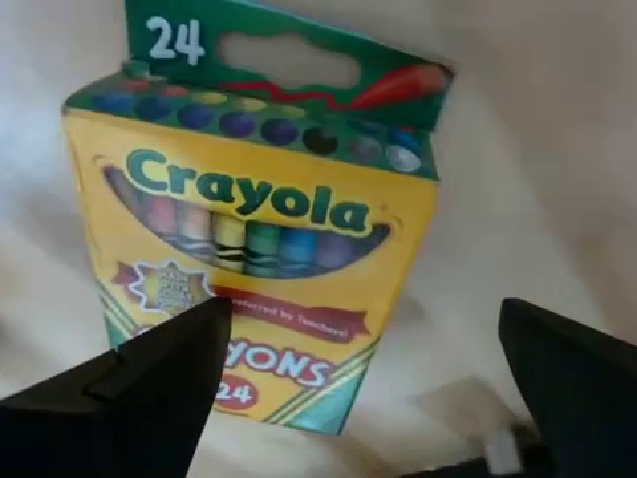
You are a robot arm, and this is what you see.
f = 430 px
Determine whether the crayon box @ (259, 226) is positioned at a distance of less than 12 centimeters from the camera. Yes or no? yes
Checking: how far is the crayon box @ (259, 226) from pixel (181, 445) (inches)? 1.8 inches
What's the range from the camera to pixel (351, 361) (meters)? 0.114 meters
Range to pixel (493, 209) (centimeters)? 11.7 centimeters
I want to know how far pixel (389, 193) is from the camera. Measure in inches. 3.4 inches
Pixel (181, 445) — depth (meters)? 0.081 meters
